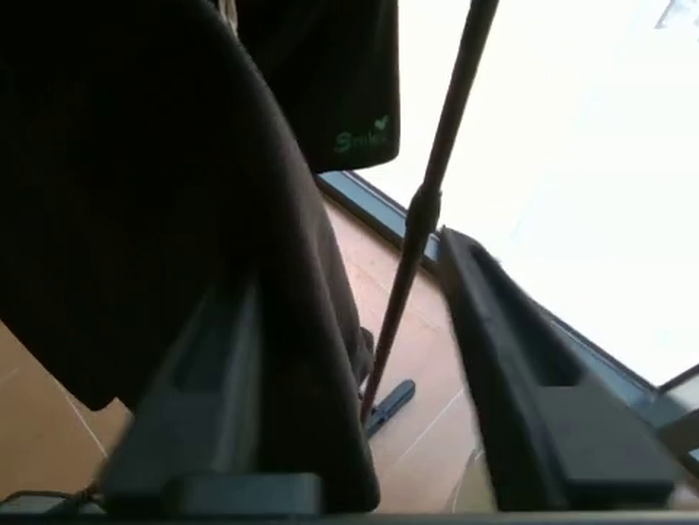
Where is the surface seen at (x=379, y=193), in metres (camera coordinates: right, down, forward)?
(0.100, -0.238, 1.638)

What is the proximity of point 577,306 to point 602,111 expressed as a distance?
563 millimetres

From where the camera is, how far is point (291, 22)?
1.793 feet

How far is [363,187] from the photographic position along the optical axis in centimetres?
164.2

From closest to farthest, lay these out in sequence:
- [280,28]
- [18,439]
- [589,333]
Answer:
[280,28]
[18,439]
[589,333]

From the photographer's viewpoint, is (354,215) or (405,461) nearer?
(405,461)

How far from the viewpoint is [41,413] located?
3.494 ft

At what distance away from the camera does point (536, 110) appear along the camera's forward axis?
117.9 centimetres

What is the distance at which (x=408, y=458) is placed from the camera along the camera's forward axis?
3.699ft

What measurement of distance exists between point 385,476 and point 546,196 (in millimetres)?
826

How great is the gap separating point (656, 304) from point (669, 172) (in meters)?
0.346

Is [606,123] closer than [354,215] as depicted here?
Yes

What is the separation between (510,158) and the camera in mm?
1300

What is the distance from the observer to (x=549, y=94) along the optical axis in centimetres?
113.8

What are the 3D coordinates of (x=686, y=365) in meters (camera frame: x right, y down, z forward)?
(0.838, 0.256, 1.210)

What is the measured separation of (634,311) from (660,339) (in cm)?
9.0

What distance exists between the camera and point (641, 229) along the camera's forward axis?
114.4 centimetres

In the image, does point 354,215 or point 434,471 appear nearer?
point 434,471

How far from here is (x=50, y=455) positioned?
1.014 meters

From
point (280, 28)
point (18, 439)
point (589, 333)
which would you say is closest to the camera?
point (280, 28)

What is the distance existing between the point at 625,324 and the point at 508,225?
0.403m

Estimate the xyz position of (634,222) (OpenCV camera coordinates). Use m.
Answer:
(0.672, -0.095, 1.147)

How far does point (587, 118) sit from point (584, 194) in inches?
7.53
